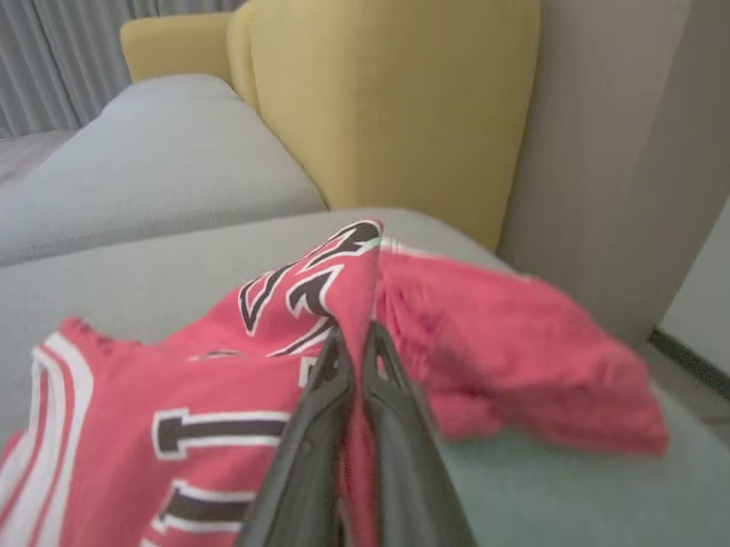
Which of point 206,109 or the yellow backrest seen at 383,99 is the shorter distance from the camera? yellow backrest seen at 383,99
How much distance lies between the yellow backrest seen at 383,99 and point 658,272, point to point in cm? 64.5
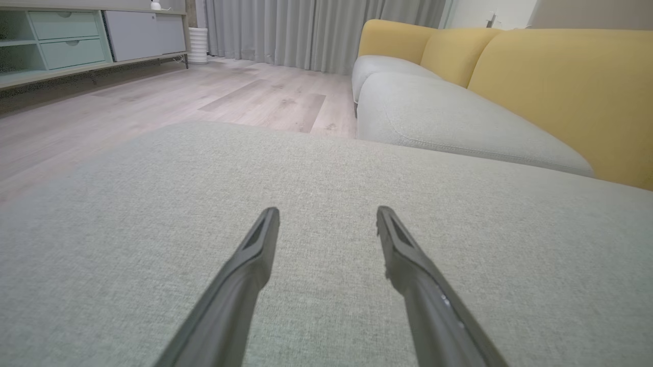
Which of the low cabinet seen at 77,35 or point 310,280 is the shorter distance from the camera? point 310,280
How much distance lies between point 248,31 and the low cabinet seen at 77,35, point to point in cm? 220.6
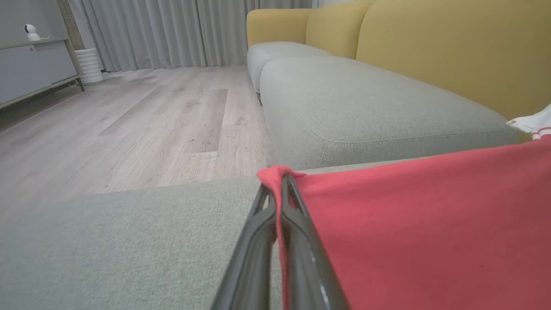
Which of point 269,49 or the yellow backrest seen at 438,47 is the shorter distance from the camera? yellow backrest seen at 438,47
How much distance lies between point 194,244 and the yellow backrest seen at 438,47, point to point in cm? 101.2
